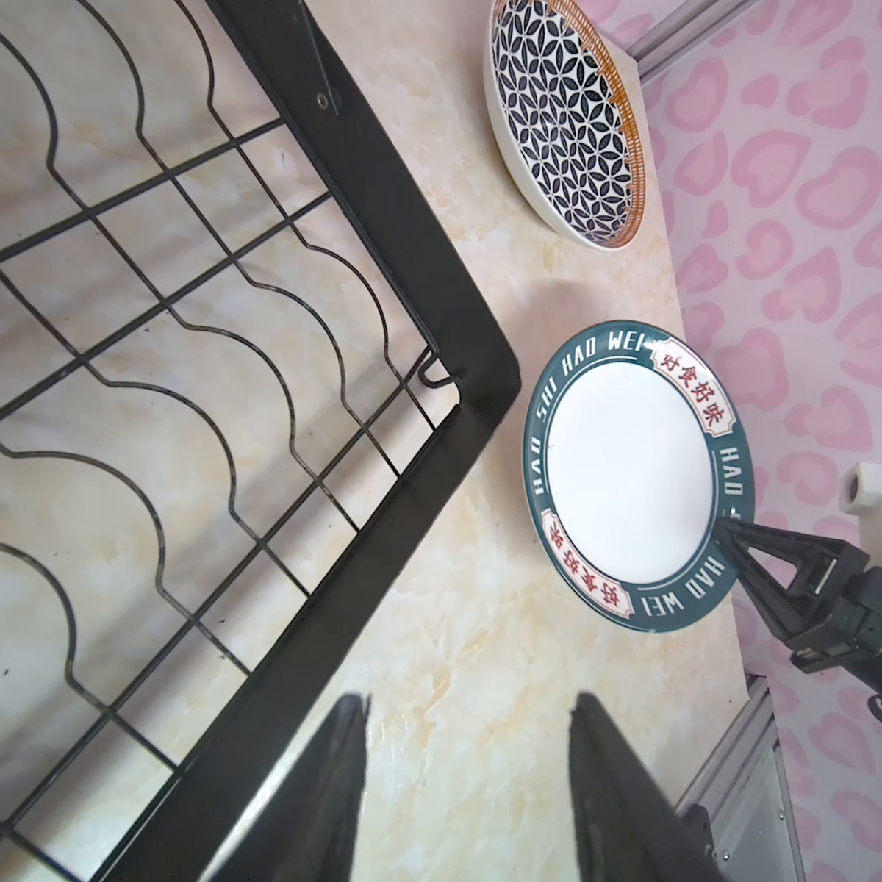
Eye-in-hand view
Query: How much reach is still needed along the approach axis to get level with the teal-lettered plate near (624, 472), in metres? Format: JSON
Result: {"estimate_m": 0.238}
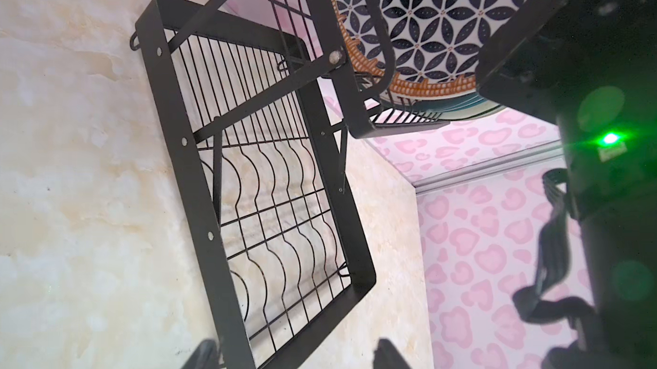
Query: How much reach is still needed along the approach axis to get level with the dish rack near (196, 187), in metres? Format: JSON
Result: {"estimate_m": 0.221}
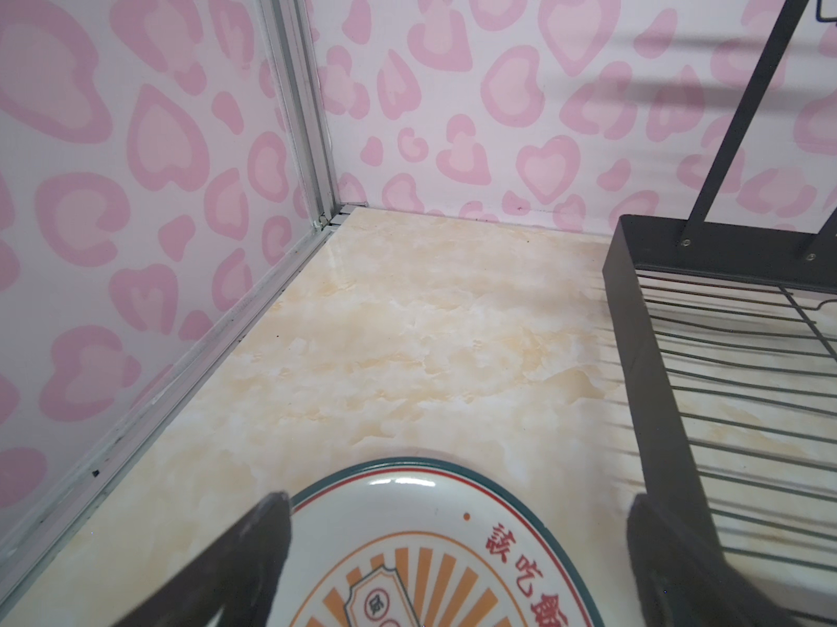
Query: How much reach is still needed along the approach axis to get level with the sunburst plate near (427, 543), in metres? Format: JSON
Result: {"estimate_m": 0.047}
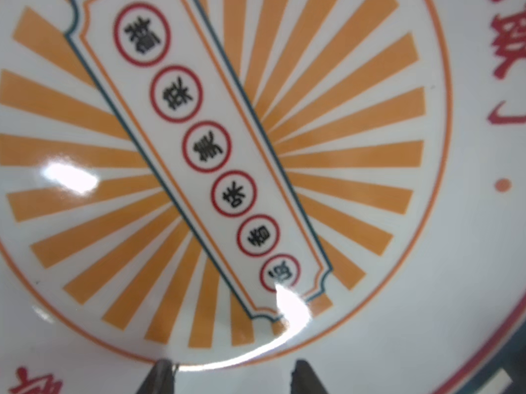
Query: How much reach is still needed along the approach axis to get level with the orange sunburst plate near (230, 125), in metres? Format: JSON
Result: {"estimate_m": 0.021}
